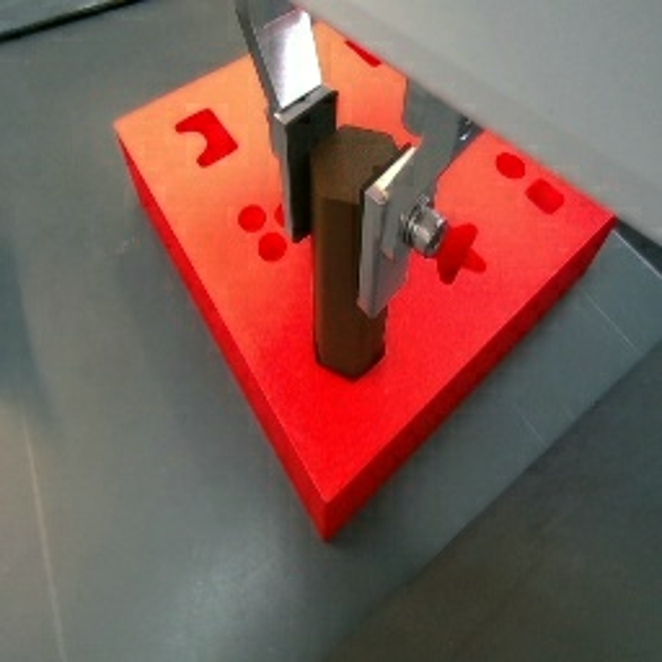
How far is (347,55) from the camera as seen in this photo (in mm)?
294

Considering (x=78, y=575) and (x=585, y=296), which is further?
(x=585, y=296)

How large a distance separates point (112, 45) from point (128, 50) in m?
0.02

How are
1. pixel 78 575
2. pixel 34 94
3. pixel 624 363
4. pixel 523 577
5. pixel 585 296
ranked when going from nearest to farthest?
pixel 523 577, pixel 78 575, pixel 624 363, pixel 585 296, pixel 34 94

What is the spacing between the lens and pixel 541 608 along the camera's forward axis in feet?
0.48

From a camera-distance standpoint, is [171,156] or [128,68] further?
[128,68]

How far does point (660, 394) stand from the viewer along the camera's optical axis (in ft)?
0.68

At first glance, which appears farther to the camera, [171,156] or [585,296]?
[585,296]

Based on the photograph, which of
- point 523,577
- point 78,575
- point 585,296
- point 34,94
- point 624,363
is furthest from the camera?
point 34,94

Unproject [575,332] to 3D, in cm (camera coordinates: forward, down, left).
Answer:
(25.3, 0.1, -15.9)

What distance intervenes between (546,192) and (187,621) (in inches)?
10.23

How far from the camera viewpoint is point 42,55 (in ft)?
1.26

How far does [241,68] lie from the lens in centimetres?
28.5

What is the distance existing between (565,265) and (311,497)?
0.526 ft

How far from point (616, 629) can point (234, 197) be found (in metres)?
0.22

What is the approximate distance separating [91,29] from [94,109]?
0.11 meters

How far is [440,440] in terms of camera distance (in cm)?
22.0

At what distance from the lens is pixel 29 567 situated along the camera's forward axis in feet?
0.62

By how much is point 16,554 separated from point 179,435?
8.3 centimetres

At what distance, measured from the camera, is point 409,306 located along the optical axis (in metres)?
0.20

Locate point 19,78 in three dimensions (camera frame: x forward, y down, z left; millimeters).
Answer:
(366, -173, 279)

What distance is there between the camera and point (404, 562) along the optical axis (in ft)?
0.63

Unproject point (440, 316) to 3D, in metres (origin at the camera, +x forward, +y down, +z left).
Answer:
(0.194, -0.005, -0.056)
